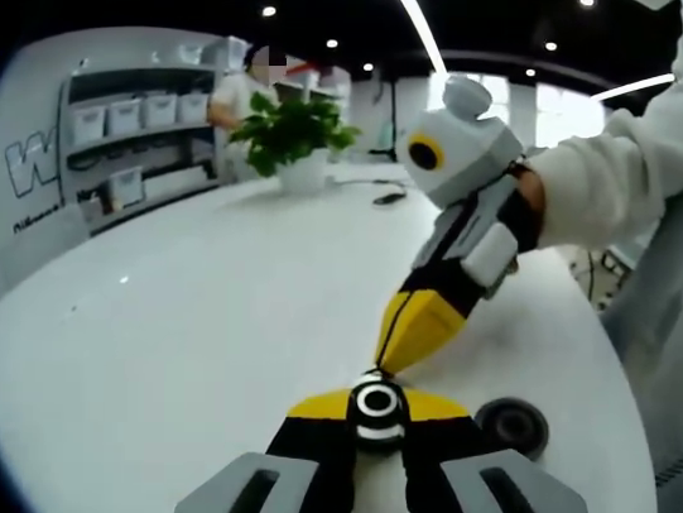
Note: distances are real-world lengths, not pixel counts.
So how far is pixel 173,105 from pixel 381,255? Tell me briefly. About 2.2 meters, straight-line.
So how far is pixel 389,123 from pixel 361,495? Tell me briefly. About 2.2 meters, straight-line.
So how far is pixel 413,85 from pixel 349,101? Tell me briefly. About 1.4 meters, straight-line.
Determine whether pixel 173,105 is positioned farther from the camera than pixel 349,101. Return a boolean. False
